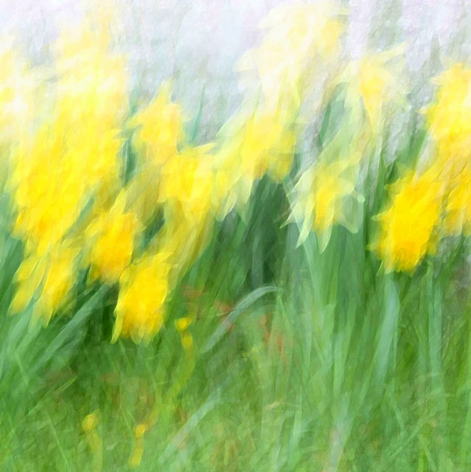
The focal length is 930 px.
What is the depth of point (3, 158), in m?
0.855
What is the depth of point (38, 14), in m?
0.891
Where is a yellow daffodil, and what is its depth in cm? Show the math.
Pixel: (410, 221)
Opposite edges: (394, 269), (427, 170)
Apparent span = sqrt((427 - 394)^2 + (269 - 170)^2) = 104 px
Real span ≈ 9.0 cm
Depth = focal length * real span / apparent span = 930 * 9.0 / 104 = 80.5 cm
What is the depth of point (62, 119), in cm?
83.0
